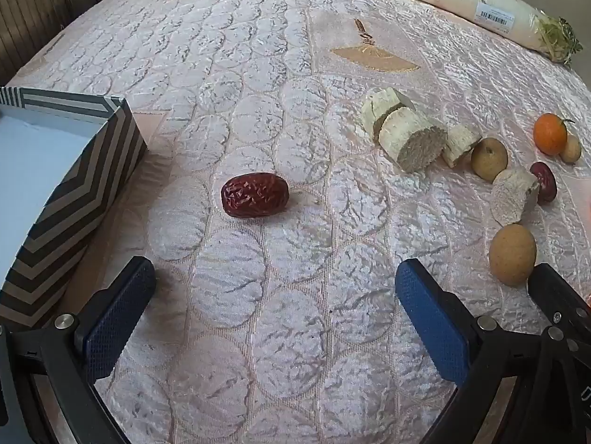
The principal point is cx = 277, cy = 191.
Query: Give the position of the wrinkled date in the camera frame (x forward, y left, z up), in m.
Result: (0.119, 0.008, -0.005)
